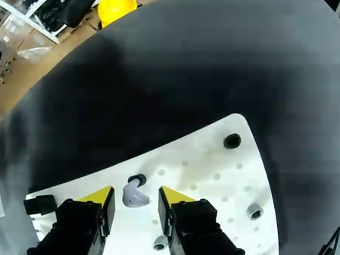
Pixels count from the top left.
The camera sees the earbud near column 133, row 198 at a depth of 97 millimetres.
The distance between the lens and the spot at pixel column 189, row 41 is 152 millimetres.
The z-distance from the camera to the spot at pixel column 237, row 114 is 125 millimetres.
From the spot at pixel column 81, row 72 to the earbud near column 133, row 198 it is 168 millimetres.
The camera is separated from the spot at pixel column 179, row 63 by 150 millimetres.
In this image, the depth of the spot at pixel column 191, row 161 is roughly 125 millimetres.
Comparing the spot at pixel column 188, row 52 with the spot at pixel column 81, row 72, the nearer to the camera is the spot at pixel column 188, row 52.
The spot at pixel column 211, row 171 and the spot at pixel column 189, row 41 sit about 129 millimetres from each other.
